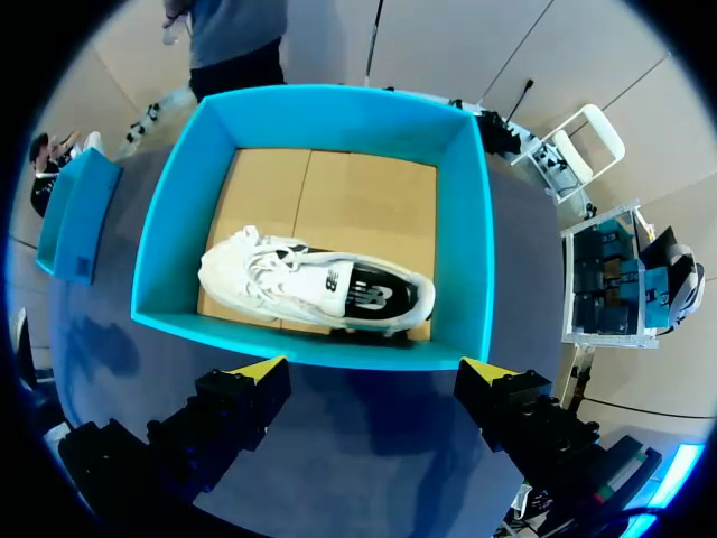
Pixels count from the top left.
A grasp on the shoe at pixel (267, 277) requires a jaw opening of about 3 inches.
Measured from the camera, the farther of the shoe at pixel (267, 277) and the shoebox at pixel (372, 126) is the shoebox.
